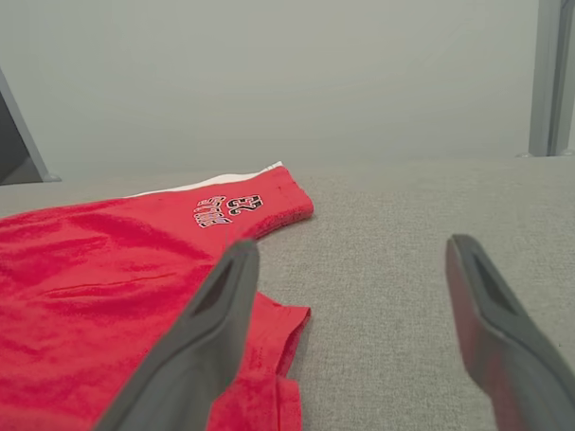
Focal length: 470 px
Q: From the camera, how far is the spot at x=169, y=91 (centimeters)? Answer in a sentence.
A: Judging by eye, the spot at x=169, y=91 is 87.8 centimeters from the camera.
Q: How far away from the viewer does the spot at x=38, y=395 sit (centimeters)? Answer in a sentence.
A: The camera sees the spot at x=38, y=395 at a depth of 28.8 centimeters.
Q: Find the real distance, not the image one, between the spot at x=363, y=10 and the spot at x=524, y=350. Measure in centimeters. Answer in a sentence.
A: Taking depth into account, the spot at x=363, y=10 and the spot at x=524, y=350 are 73.3 centimeters apart.
Q: Less than 89 centimeters between the lens and the spot at x=73, y=202? Yes or no?
A: Yes.
